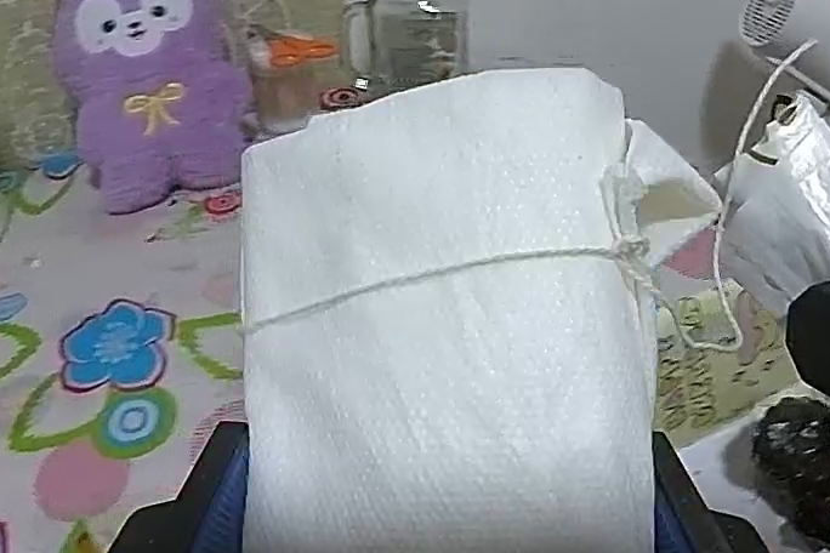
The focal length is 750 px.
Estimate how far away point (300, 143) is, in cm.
12.2
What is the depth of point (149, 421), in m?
0.357
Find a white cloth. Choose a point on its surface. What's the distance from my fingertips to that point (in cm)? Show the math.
Where the fingertips would meet: pixel (434, 440), depth ≈ 13.1 cm
White cloth: pixel (450, 249), depth ≈ 10.6 cm
Forward = object depth - fingertip depth = 10.6 - 13.1 = -2.5 cm
Right of the fingertips ≈ 0.2 cm
Down from the fingertips ≈ -3.4 cm
Total distance = √(forward² + right² + down²) = √((-2.5)² + 0.2² + (-3.4)²) = 4.2 cm
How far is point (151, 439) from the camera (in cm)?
34.8
